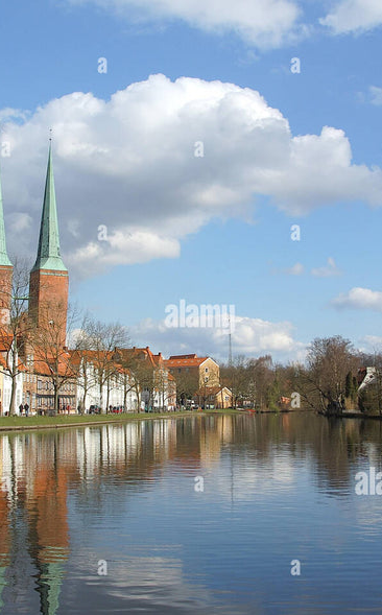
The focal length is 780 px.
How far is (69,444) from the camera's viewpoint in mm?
40820

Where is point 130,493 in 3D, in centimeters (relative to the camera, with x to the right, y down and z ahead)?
(-150, 464, 1924)

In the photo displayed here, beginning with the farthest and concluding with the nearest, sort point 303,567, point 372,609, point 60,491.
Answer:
point 60,491 → point 303,567 → point 372,609

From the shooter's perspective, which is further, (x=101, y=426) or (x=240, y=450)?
(x=101, y=426)

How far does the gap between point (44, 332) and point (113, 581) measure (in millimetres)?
69327

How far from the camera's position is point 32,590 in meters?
9.67

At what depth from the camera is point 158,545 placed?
1258 centimetres

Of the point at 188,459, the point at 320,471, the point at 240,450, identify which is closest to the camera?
the point at 320,471

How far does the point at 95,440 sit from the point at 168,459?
16.1 metres

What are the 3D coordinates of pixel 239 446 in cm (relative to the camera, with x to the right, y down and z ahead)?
(250, 718, 3984)

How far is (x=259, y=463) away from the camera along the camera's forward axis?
28852 millimetres

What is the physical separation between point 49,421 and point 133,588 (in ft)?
186

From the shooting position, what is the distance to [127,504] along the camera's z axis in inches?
674

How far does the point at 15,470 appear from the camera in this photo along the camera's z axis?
1001 inches

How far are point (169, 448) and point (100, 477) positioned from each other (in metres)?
15.5

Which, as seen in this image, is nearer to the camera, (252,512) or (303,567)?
(303,567)

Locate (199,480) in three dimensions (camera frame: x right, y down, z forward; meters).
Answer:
(0.25, 5.00, 22.22)

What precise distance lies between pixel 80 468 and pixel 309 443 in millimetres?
19530

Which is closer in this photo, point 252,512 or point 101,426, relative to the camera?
point 252,512

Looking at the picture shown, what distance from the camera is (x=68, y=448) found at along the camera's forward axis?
3733 centimetres

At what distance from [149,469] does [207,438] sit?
23.4 m

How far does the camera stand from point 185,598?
938 centimetres

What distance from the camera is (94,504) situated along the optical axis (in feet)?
55.8
